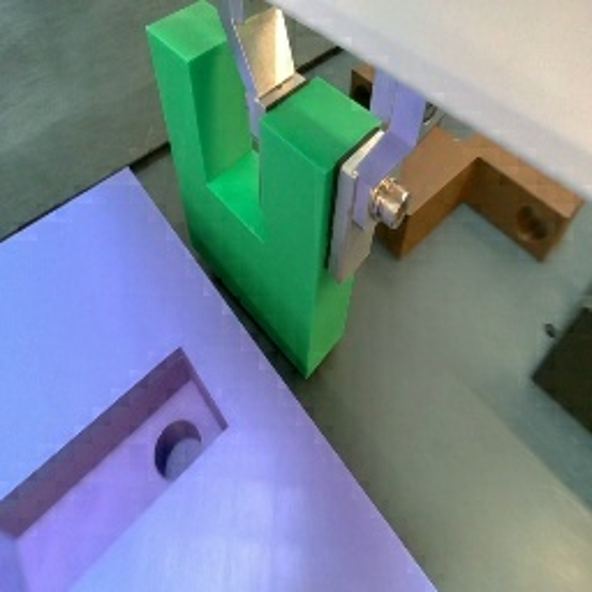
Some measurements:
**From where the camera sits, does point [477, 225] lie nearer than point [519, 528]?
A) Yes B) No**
B

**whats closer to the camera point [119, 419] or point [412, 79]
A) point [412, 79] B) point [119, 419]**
A

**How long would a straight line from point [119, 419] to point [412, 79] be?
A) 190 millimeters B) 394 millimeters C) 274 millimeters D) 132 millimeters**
D

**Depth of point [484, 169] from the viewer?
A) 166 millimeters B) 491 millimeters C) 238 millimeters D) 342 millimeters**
C

